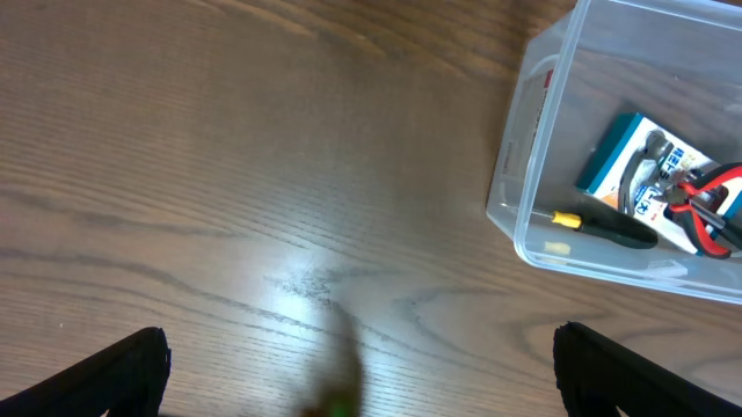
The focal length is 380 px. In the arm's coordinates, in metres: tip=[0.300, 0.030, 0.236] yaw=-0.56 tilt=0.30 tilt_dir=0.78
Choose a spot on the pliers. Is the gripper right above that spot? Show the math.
Pliers: at (691, 213)
Going straight down, the gripper lands at: (353, 200)
Gap right in the image ≈ 0.283 m
Gap up in the image ≈ -0.005 m
Image right, in the arm's axes = (cos(yaw), sin(yaw)) = (cos(-0.56), sin(-0.56)) = (0.847, -0.531)
Image up, in the arm's axes = (-sin(yaw), cos(yaw)) = (0.531, 0.847)
Move = gap right × image right + gap up × image up = 0.283 × (0.847, -0.531) + (-0.005) × (0.531, 0.847) = (0.237, -0.155) m
New position = tip + move = (0.300, 0.030) + (0.237, -0.155) = (0.537, -0.125) m
Length of the move = √(0.237² + (-0.155)²) = 0.283 m
Lined up (within 0.02 m)? 0.283 ≥ 0.02, so no
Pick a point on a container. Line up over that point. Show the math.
Container: at (640, 56)
Going straight down, the gripper lands at: (353, 200)
Gap right in the image ≈ 0.250 m
Gap up in the image ≈ 0.128 m
Image right, in the arm's axes = (cos(yaw), sin(yaw)) = (cos(-0.56), sin(-0.56)) = (0.847, -0.531)
Image up, in the arm's axes = (-sin(yaw), cos(yaw)) = (0.531, 0.847)
Move = gap right × image right + gap up × image up = 0.250 × (0.847, -0.531) + 0.128 × (0.531, 0.847) = (0.280, -0.024) m
New position = tip + move = (0.300, 0.030) + (0.280, -0.024) = (0.580, 0.006) m
Length of the move = √(0.280² + (-0.024)²) = 0.281 m
Already lined up (within 0.02 m)? 0.281 ≥ 0.02, so no
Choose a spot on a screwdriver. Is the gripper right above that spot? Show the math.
Screwdriver: at (632, 235)
Going straight down, the gripper lands at: (353, 200)
Gap right in the image ≈ 0.258 m
Gap up in the image ≈ -0.032 m
Image right, in the arm's axes = (cos(yaw), sin(yaw)) = (cos(-0.56), sin(-0.56)) = (0.847, -0.531)
Image up, in the arm's axes = (-sin(yaw), cos(yaw)) = (0.531, 0.847)
Move = gap right × image right + gap up × image up = 0.258 × (0.847, -0.531) + (-0.032) × (0.531, 0.847) = (0.202, -0.164) m
New position = tip + move = (0.300, 0.030) + (0.202, -0.164) = (0.502, -0.134) m
Length of the move = √(0.202² + (-0.164)²) = 0.260 m
Lined up (within 0.02 m)? 0.260 ≥ 0.02, so no
